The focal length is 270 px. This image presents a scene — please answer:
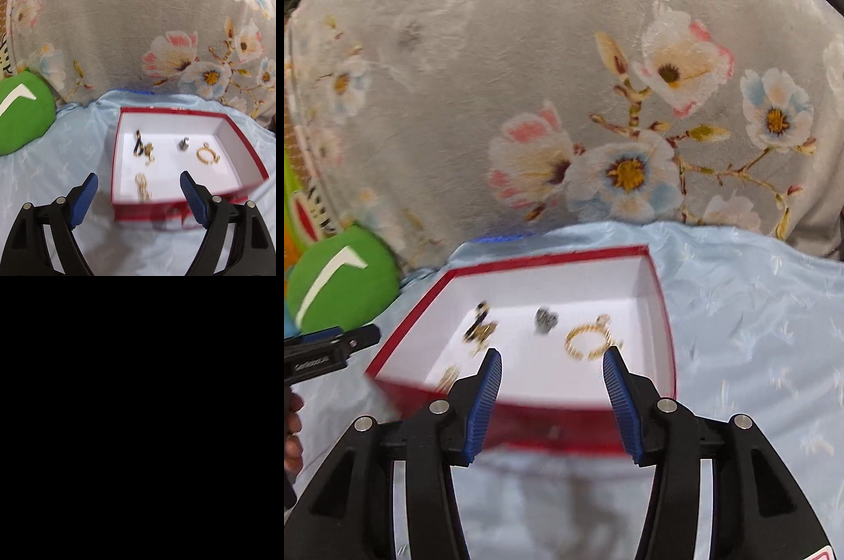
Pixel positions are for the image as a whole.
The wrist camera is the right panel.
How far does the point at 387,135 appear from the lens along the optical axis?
404 millimetres

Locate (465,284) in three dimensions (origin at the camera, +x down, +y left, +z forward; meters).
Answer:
(0.007, 0.170, 0.439)

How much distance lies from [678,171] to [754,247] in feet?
0.631

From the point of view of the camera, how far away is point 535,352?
349 mm

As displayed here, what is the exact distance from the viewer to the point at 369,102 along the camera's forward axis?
0.348 meters

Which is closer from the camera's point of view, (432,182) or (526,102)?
(526,102)

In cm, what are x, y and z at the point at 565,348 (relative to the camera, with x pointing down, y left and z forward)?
(9.0, -0.2, 34.5)

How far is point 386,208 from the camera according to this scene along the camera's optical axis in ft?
1.719

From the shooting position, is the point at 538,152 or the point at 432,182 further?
the point at 432,182

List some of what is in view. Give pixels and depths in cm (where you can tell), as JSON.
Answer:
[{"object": "gold ring", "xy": [587, 340]}, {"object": "pale gold chain", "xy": [450, 377]}, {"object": "green round plush", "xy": [342, 280], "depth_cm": 49.4}]

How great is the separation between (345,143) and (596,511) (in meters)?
0.788

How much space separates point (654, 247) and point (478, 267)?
0.299m

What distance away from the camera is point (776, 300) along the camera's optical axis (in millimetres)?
309

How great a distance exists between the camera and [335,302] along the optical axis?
473mm

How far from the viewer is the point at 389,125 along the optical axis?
39.0 cm

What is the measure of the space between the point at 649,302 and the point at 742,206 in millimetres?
286

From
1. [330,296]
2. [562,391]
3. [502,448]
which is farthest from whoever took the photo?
[330,296]

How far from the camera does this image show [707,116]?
32.8cm
